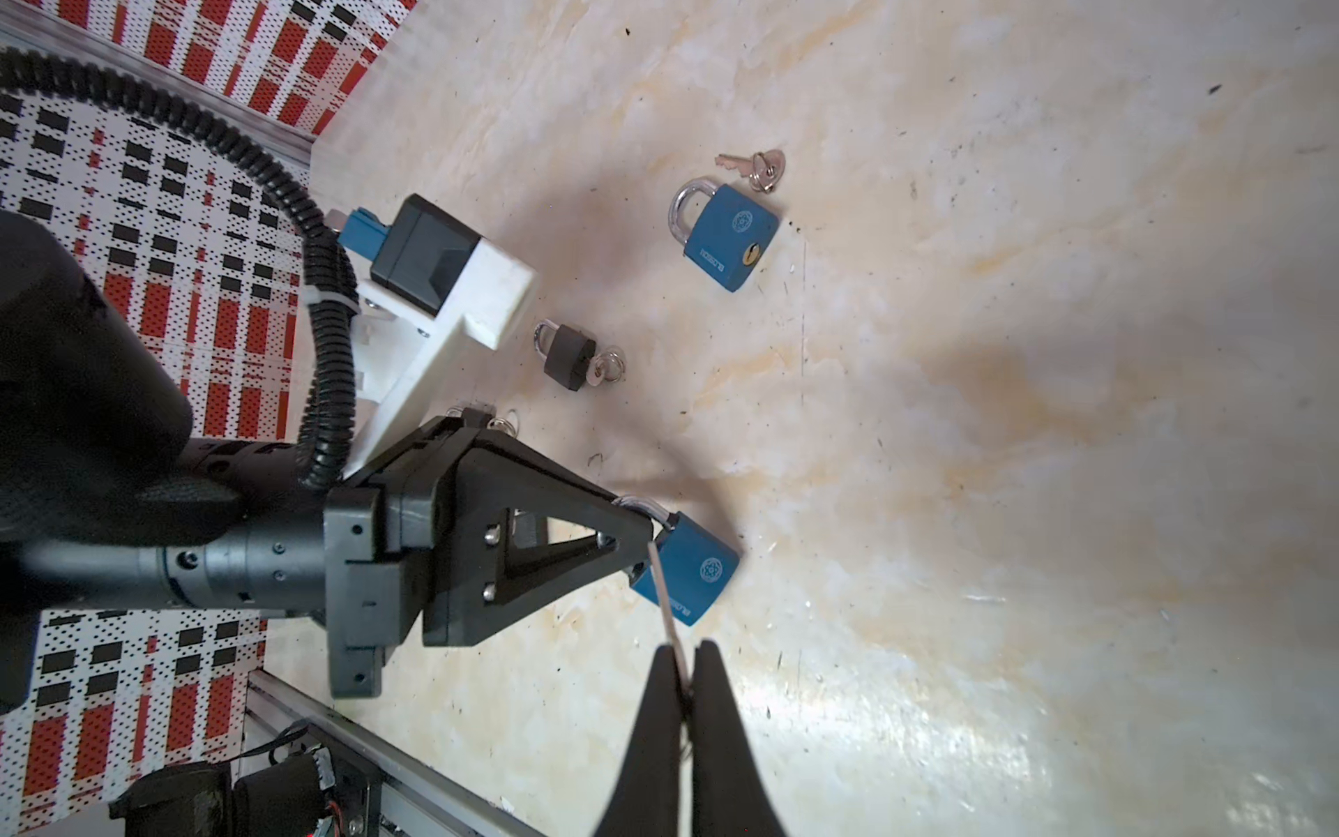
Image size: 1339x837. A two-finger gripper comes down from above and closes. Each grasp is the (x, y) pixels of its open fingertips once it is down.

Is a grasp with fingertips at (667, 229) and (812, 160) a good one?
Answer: No

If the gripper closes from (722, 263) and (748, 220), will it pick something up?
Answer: No

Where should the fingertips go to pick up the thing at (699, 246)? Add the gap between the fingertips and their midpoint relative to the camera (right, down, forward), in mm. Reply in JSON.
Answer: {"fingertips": [[702, 297], [771, 183]], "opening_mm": 59, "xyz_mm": [28, -76, 230]}

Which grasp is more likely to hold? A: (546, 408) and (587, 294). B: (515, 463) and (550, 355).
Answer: A

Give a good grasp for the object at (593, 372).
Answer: [[566, 407], [597, 319]]

